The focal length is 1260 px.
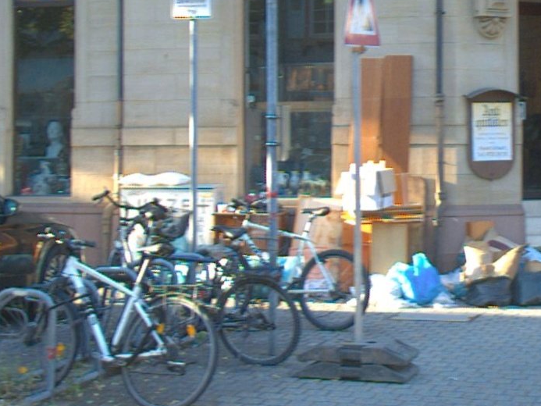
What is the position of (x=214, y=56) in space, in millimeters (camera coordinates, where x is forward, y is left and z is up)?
(14784, 639, 1618)

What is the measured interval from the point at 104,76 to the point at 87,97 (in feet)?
1.04

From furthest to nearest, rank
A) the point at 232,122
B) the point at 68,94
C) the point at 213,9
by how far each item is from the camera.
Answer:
the point at 68,94
the point at 232,122
the point at 213,9

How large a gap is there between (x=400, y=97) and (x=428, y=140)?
21.4 inches

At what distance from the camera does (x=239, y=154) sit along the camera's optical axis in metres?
14.7

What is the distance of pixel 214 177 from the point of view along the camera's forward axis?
14809 millimetres

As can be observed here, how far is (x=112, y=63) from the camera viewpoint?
1539cm

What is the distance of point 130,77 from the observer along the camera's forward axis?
15.1m

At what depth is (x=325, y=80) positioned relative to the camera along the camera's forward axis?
14451mm

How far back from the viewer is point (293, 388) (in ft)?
28.2

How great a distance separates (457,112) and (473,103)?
0.20 m

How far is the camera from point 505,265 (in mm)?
12702

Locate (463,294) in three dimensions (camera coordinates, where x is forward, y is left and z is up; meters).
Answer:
(13.15, -2.01, -0.92)

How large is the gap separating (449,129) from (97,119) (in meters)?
4.36

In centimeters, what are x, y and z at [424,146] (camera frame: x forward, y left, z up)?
(1391, -170, 59)

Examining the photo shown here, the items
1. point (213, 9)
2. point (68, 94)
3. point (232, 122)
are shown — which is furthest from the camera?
point (68, 94)

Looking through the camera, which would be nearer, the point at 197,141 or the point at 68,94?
the point at 197,141

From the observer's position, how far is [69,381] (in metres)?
8.46

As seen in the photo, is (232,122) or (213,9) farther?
(232,122)

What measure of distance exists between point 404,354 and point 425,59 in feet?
19.2

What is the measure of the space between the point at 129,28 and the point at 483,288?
5.30m

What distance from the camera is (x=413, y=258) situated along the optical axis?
13581 millimetres
